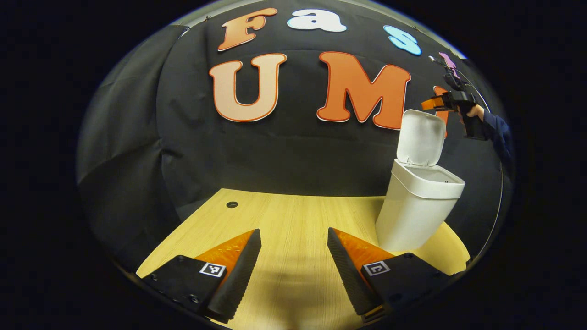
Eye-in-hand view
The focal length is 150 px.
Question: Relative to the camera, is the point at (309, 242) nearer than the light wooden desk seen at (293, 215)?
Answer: Yes

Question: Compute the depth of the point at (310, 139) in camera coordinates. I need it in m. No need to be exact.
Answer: 0.50

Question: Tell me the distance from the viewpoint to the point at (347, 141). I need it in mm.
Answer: 492

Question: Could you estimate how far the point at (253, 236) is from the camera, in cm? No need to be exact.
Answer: 13

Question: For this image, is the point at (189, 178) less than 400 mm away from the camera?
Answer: No

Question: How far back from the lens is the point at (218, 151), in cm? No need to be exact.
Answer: 57

